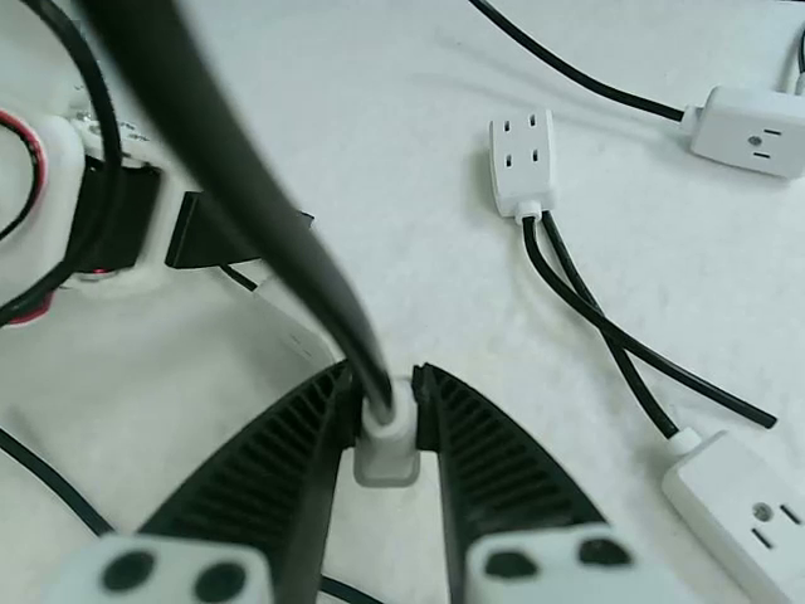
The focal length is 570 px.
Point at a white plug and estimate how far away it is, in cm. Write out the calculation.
Location: (384, 457)
Endpoints: (361, 432), (415, 432)
Span in the image = 415 − 361 = 54 px
Real span ≈ 1.2 cm
Depth = focal length × real span ÷ span in the image = 570 × 1.2 ÷ 54 = 12.7 cm
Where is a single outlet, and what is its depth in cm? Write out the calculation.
Location: (761, 132)
Endpoints: (745, 168), (753, 90)
Span in the image = √((753 − 745)² + (168 − 90)²) = 78 px
Real span ≈ 3.4 cm
Depth = focal length × real span ÷ span in the image = 570 × 3.4 ÷ 78 = 24.8 cm
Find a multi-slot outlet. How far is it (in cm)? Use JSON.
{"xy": [522, 156], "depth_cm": 25.1}
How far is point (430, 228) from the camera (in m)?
0.263
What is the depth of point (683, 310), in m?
0.227
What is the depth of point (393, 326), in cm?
23.6
